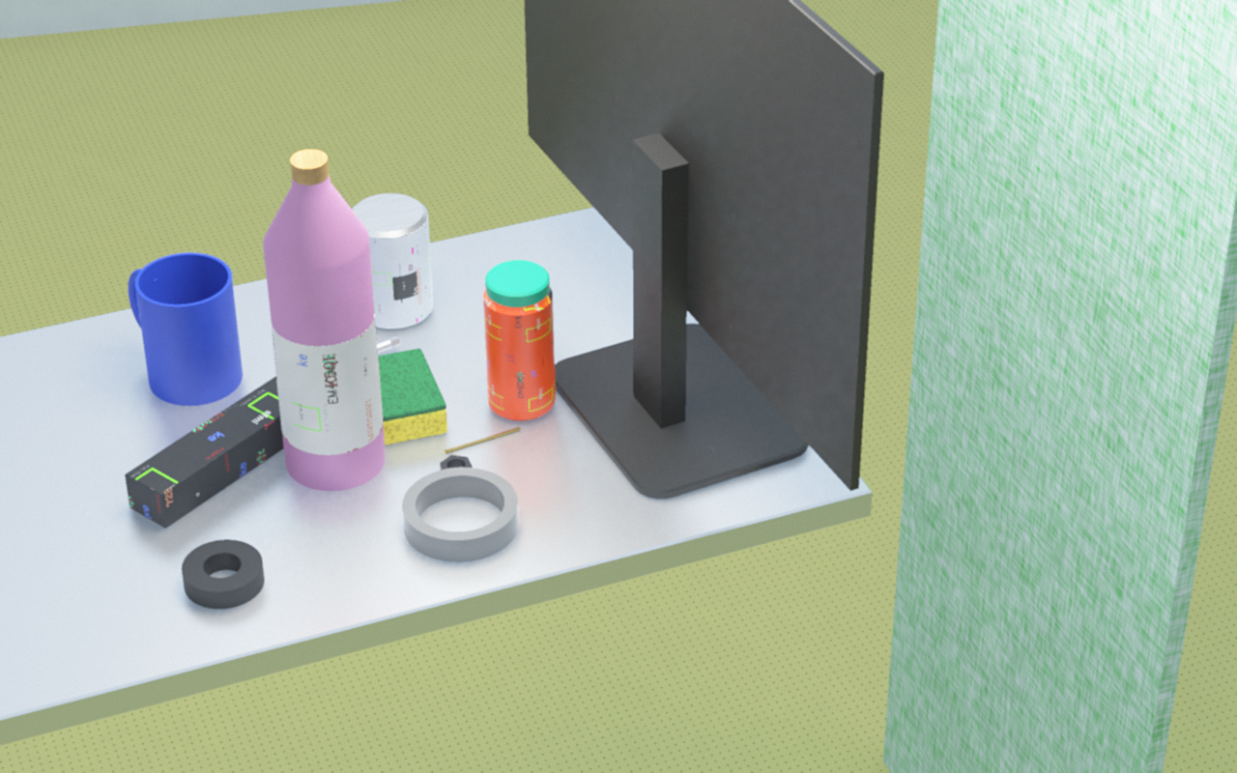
what's the gap in depth from the spot at pixel (50, 679) to the can at (398, 259)
Roughly 0.34 meters farther from the camera.
Give me the range from the camera to the box at (208, 458).
It's roughly 2.28 meters from the lens.
What distance is the bottle at (324, 333) from the camera at?
Roughly 2.20 meters from the viewpoint.
What is the distance between the camera and the spot at pixel (107, 561)?
It's about 2.23 meters away.
Guess how far the spot at pixel (372, 356) is from the lens.
Looks like 2.25 meters.
What's the camera's distance to the spot at pixel (47, 637)?
About 2.15 meters from the camera.
For this image, determine the depth of the spot at pixel (277, 275).
The depth is 2.18 meters.
Find the distance between the spot at pixel (758, 310) and the camera.
Approximately 2.16 meters.
